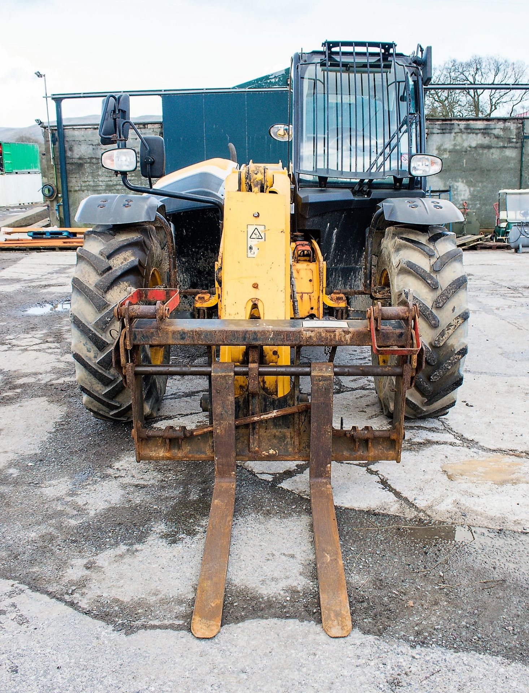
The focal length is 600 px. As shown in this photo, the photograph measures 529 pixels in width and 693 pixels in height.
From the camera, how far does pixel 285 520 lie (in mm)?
2992

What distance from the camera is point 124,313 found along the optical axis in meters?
2.91

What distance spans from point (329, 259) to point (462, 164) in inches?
620

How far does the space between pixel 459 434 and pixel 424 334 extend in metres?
0.83

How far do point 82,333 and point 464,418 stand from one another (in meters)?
2.69

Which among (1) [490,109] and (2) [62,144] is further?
(1) [490,109]

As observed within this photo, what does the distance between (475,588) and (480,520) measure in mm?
579

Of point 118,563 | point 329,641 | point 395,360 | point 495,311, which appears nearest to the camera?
point 329,641

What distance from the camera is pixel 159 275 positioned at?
15.1 feet

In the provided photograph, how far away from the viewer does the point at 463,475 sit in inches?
137

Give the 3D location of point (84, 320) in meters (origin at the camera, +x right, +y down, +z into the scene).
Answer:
(-1.09, -0.16, 3.64)

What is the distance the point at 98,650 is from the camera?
216 cm

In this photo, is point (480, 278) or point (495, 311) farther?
point (480, 278)

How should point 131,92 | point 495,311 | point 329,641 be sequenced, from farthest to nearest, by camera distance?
1. point 131,92
2. point 495,311
3. point 329,641

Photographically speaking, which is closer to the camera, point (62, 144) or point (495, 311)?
point (495, 311)

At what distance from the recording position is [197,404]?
4566mm

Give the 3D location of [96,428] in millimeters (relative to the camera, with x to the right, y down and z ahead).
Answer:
(-1169, 571, 4211)

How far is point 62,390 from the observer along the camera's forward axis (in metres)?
5.04

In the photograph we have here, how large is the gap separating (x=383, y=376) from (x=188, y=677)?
6.05 ft

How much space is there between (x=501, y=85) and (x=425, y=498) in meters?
14.2

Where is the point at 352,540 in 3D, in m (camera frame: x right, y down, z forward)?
(0.41, 0.91, 2.83)

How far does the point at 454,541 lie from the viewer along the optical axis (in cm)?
283

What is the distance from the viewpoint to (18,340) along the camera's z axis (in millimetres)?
6820
